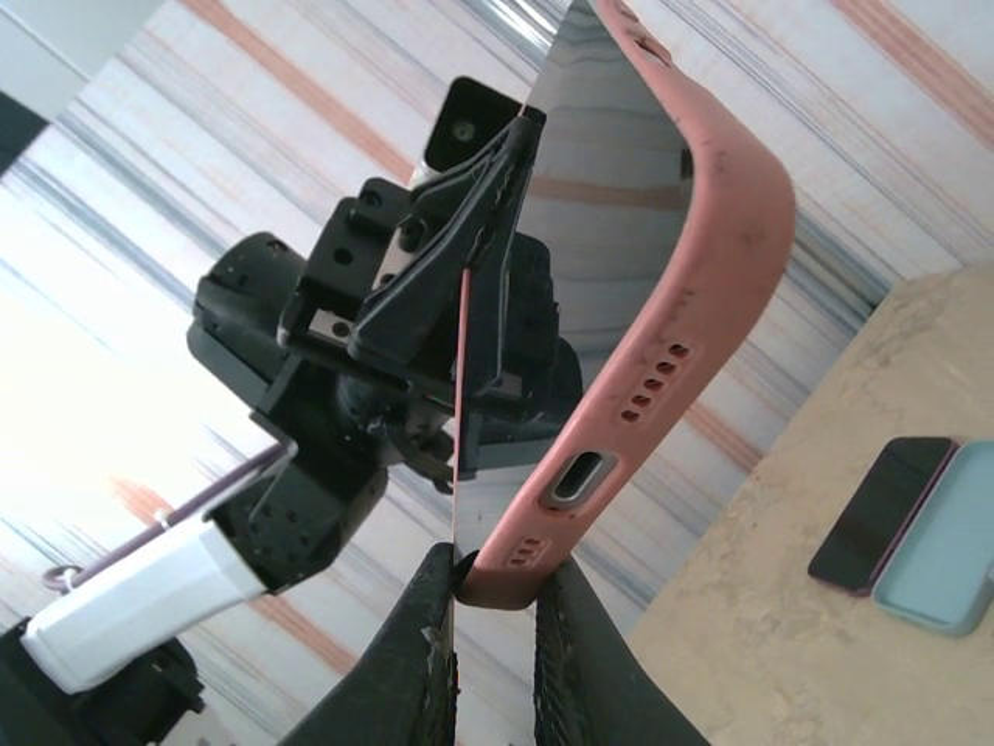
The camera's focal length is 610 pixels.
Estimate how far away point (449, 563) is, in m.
0.093
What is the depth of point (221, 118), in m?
0.765
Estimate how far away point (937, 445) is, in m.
0.486
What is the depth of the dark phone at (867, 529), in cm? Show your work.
True span ≈ 14.6 cm
Opposite edges: (834, 585), (924, 437)
Span in pixels = √((924 − 834)² + (585 − 437)²) = 173 px
Depth = focal length × true span / span in pixels = 610 × 14.6 / 173 = 51.5 cm
